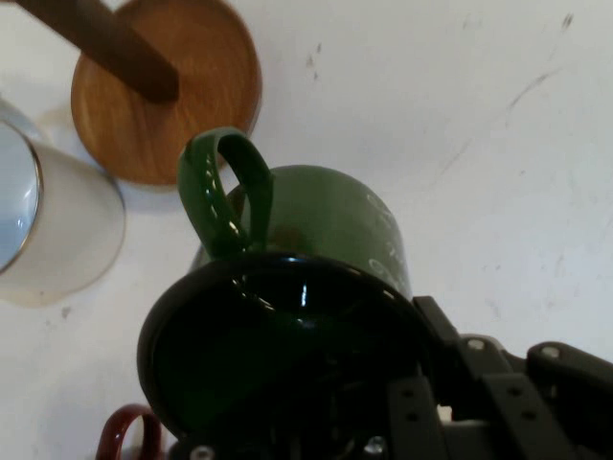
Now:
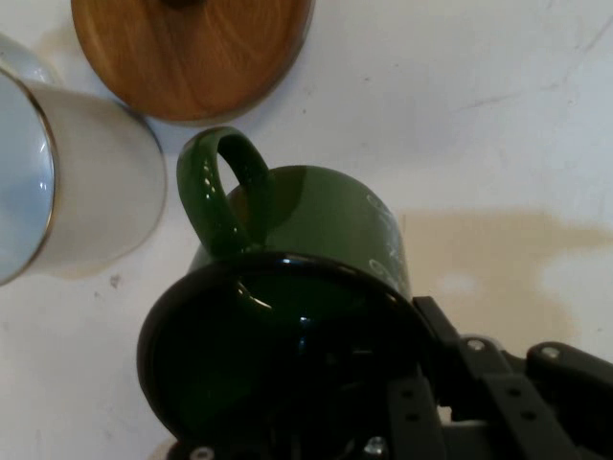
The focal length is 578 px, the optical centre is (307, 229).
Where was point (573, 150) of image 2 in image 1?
[433, 235]
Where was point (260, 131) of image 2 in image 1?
hidden
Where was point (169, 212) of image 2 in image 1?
[122, 257]
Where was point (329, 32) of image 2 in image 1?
[267, 132]
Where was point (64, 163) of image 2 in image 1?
[47, 199]
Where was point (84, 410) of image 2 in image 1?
[18, 428]
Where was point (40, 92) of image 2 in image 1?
[38, 146]
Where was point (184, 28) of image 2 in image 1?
[157, 117]
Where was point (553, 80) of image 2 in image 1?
[422, 184]
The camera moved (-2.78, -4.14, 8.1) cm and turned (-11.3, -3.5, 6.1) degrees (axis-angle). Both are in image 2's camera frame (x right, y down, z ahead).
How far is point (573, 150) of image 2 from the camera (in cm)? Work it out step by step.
In image 1: (433, 235)
Lens distortion: small
Corrected for the turn = (433, 235) rotated by (11.3, 3.5, -6.1) degrees = (467, 103)
Shift in x = 467 - 573 = -106 px
Pixels from centre = 467 - 307 = 160 px
Depth = (focal length * move right - pixels from centre * move ahead) / shift = (578 * (-2.78) - 160 * 8.1) / (-106) = (-1606.84 - 1296) / (-106) = -2902.84 / (-106) = 27.4 cm
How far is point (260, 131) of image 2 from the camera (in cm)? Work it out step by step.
In image 1: hidden, so can't triangulate
Depth by eye ~ 33.5 cm
